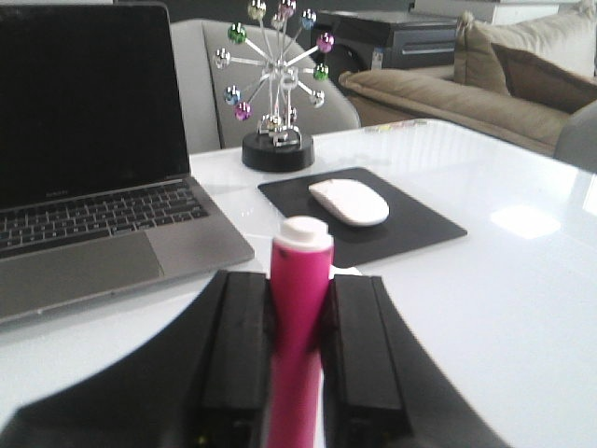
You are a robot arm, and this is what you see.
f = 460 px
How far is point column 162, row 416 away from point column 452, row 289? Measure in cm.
About 37.5 centimeters.
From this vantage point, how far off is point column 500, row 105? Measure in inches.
About 48.5 inches.
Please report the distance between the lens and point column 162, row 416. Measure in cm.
About 6.3 centimeters.
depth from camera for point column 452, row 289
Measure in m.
About 0.403 meters.
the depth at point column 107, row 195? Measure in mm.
About 523 millimeters.
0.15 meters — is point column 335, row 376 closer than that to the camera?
Yes.
